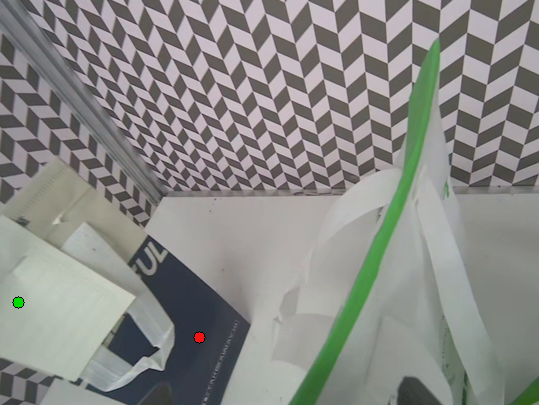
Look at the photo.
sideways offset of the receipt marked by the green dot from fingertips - Left by 16.8 cm.
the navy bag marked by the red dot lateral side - Left.
